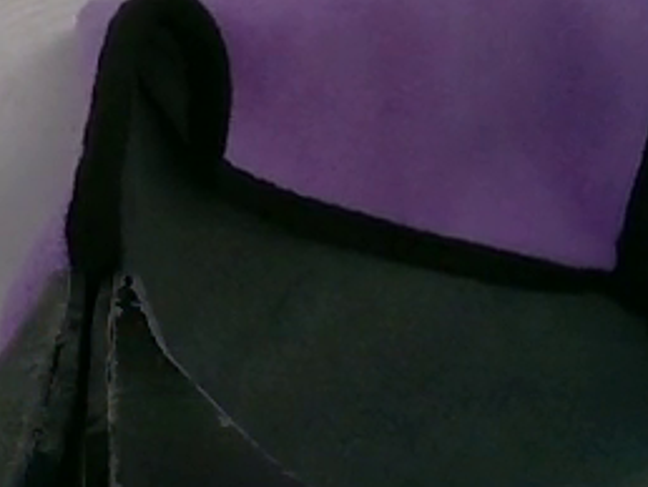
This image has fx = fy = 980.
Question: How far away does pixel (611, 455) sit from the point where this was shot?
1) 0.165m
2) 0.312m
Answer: 2

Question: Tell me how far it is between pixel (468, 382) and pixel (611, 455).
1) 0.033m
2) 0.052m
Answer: 2

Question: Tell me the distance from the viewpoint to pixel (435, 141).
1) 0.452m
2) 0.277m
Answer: 2

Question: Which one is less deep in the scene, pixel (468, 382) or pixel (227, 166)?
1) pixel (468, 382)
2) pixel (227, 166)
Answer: 2

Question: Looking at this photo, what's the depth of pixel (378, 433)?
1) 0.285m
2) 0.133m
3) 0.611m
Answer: 1

